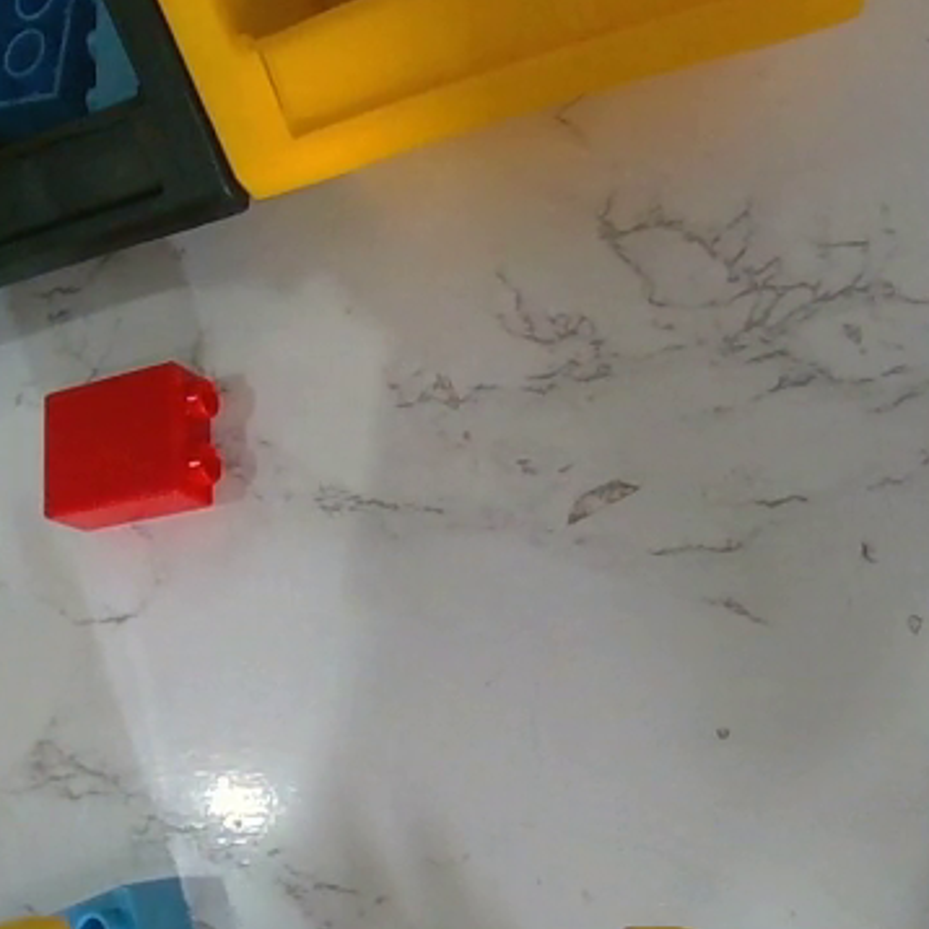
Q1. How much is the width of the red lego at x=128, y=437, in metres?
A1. Roughly 0.041 metres

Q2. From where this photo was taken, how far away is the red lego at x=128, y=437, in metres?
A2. Roughly 0.236 metres

